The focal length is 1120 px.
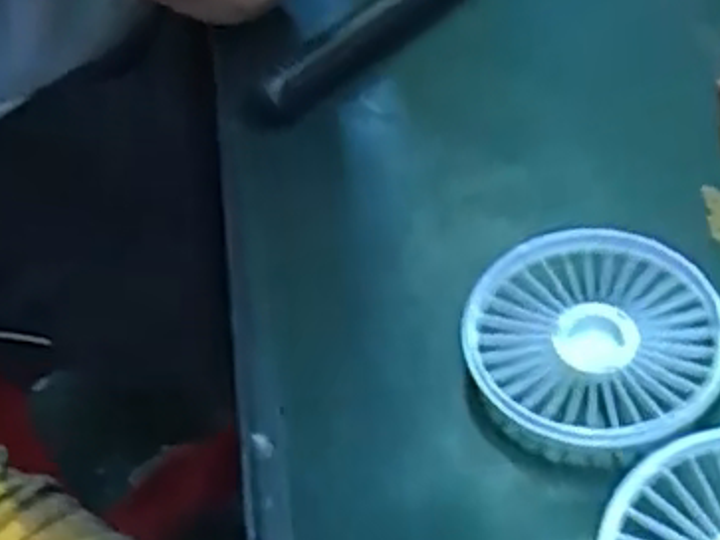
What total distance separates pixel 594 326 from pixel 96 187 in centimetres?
33.2

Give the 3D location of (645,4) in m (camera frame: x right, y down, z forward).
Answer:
(0.144, -0.133, 0.570)

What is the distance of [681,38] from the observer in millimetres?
549

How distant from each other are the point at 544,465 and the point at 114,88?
0.33 meters

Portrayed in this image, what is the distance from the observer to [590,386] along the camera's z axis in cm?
38.2

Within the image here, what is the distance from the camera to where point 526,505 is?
0.36 m

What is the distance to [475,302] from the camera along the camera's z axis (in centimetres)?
39.9

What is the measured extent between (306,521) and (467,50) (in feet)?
0.86

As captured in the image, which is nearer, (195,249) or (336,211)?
(336,211)

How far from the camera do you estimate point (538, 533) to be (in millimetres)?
348

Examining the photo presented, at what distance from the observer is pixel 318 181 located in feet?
1.55

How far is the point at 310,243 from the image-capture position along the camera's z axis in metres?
0.44

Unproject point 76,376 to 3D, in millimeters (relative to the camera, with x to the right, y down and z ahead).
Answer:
(-174, 66, 695)

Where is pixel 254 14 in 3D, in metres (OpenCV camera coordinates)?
(-0.048, -0.116, 0.527)

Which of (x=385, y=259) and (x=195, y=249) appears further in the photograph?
(x=195, y=249)

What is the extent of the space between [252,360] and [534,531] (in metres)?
0.12

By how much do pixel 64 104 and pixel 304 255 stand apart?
236 millimetres

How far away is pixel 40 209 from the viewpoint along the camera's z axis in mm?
646

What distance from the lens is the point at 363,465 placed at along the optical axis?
1.216 ft

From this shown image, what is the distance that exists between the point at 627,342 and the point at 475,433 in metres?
0.06
